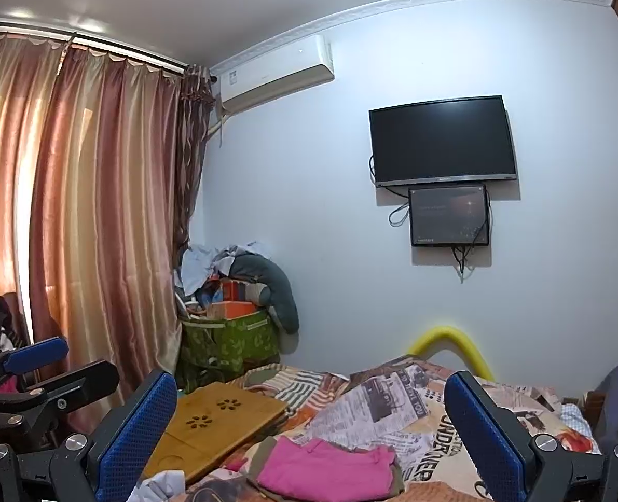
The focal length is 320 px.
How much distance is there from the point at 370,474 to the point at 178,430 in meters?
0.564

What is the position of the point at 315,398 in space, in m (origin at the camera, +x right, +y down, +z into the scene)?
(0.023, 0.537, 1.080)

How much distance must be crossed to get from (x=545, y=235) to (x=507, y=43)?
1101 millimetres

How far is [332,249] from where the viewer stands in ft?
6.047

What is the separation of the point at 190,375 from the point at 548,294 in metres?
2.127

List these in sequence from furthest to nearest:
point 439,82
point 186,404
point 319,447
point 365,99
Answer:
point 365,99
point 439,82
point 186,404
point 319,447

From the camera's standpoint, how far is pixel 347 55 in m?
1.751

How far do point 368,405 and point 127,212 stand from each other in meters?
1.661

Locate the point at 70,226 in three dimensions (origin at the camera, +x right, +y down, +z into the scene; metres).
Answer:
(-1.247, -0.164, 1.337)

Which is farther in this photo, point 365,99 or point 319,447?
point 365,99

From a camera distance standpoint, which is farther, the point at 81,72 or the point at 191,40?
the point at 191,40

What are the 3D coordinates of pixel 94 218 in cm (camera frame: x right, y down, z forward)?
(-118.0, -21.4, 148.1)

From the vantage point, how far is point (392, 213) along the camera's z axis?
1.663m

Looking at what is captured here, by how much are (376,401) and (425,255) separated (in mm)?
974

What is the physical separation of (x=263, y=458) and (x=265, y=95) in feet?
6.988

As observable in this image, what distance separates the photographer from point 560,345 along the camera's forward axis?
119.8 cm

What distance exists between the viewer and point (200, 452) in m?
0.651

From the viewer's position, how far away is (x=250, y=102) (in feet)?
6.960

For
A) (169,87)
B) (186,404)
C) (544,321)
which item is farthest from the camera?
(169,87)

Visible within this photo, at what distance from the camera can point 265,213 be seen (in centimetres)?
207.8

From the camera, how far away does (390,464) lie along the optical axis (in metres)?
0.514

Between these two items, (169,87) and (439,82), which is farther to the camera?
(169,87)

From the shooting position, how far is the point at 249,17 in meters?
1.705
